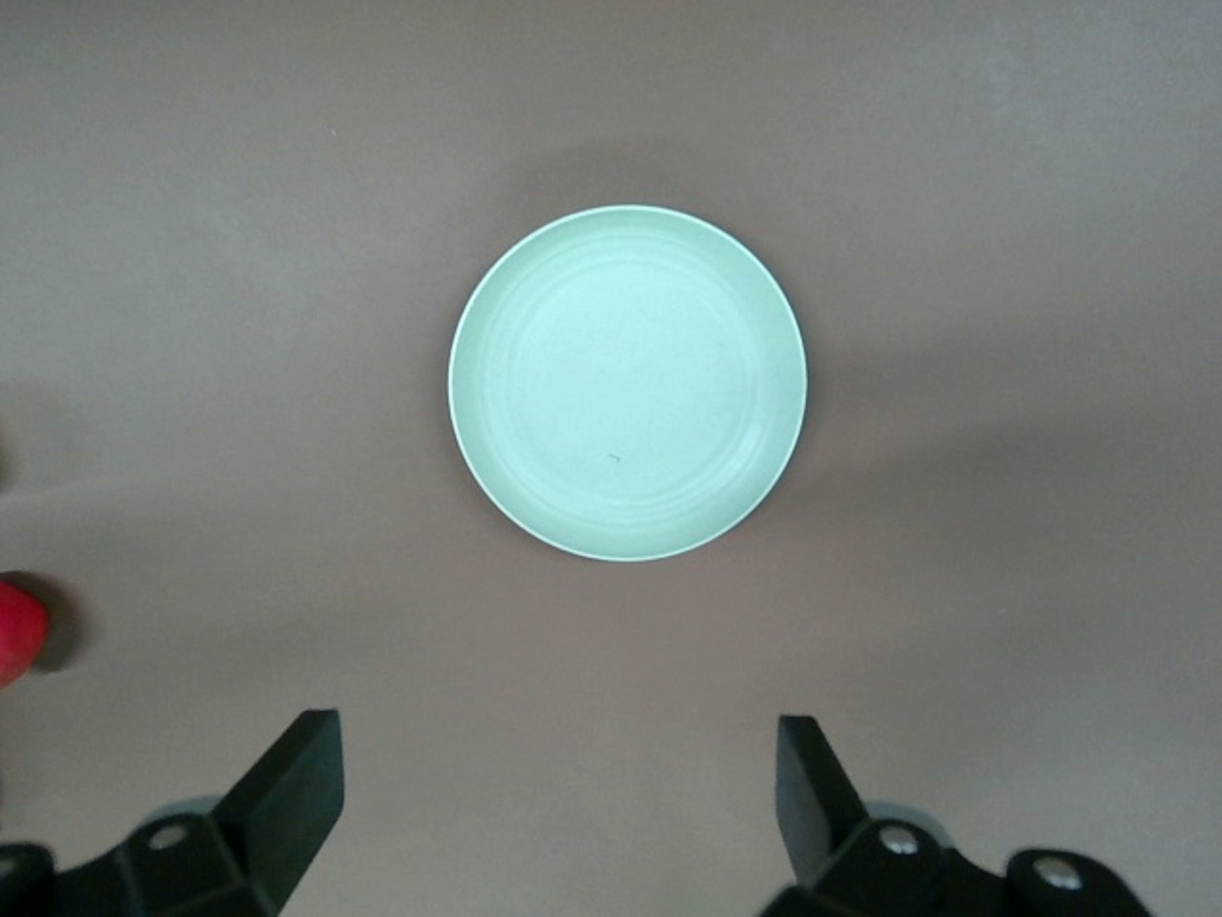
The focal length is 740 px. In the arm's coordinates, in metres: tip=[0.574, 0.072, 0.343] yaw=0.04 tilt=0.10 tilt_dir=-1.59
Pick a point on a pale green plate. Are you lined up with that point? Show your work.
Pale green plate: at (631, 363)
Going straight down, the gripper lands at: (597, 442)
Error right in the picture ≈ 0.023 m
Error up in the picture ≈ 0.052 m
Picture right, in the arm's axes = (cos(yaw), sin(yaw)) = (cos(0.04), sin(0.04)) = (0.999, 0.040)
Picture up, in the arm's axes = (-sin(yaw), cos(yaw)) = (-0.040, 0.999)
Move = error right · picture right + error up · picture up = 0.023 · (0.999, 0.040) + 0.052 · (-0.040, 0.999) = (0.021, 0.053) m
Target = tip + move = (0.574, 0.072) + (0.021, 0.053) = (0.595, 0.125) m
Distance to move = √(0.021² + 0.053²) = 0.057 m
Lined up (within 0.02 m)? 0.057 ≥ 0.02, so no
